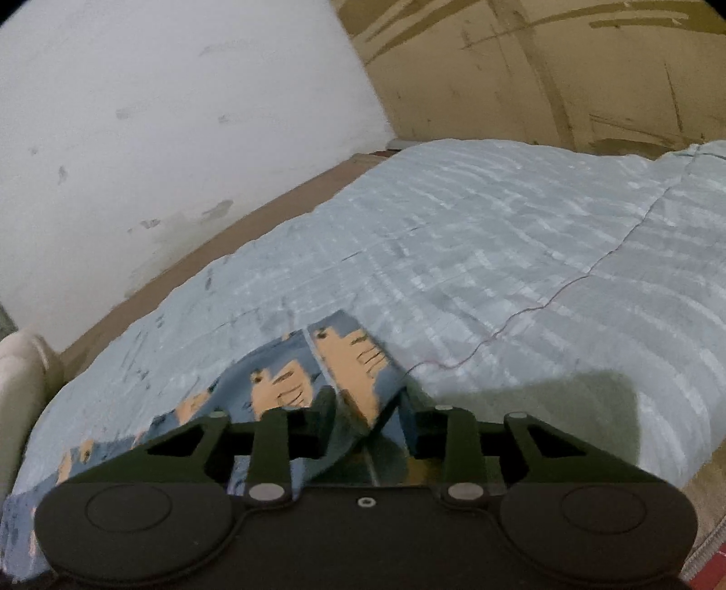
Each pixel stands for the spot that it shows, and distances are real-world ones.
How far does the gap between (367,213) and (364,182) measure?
0.14m

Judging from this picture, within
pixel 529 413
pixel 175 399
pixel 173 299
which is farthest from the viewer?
pixel 173 299

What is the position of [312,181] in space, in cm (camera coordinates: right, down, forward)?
(-21.2, -50.1, 124.2)

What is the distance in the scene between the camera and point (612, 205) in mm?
203

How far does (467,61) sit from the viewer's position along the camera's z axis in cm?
60.0

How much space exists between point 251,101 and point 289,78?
7.14 inches

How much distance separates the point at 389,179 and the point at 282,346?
380 millimetres

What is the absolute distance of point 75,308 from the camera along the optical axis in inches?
49.57

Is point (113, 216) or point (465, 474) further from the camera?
point (113, 216)

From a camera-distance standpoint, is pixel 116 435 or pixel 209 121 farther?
pixel 209 121

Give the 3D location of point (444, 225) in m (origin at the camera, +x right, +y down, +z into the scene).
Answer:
(0.078, -0.086, 0.330)

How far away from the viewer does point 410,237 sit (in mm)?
342

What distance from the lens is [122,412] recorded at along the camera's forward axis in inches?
13.20

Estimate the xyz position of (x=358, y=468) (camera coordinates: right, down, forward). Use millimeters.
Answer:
(-4, 67, 134)

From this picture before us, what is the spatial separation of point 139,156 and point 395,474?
5.042 feet

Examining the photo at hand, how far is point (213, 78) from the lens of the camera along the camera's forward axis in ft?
3.38

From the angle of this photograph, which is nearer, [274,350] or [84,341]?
[274,350]

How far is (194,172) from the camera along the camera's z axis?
1.20 m

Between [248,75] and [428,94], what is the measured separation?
0.76 meters

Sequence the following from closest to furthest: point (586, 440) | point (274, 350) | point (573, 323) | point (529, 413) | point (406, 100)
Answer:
point (586, 440) → point (529, 413) → point (573, 323) → point (274, 350) → point (406, 100)

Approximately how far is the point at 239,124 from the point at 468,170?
1145 mm

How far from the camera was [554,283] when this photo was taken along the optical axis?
0.19m

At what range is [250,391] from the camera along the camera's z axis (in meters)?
0.20
